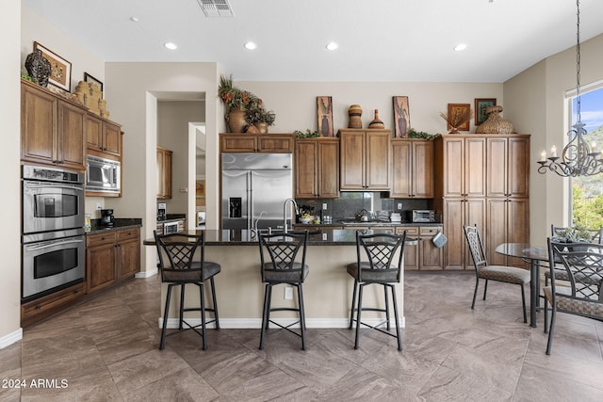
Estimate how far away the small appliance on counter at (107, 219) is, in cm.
439.1
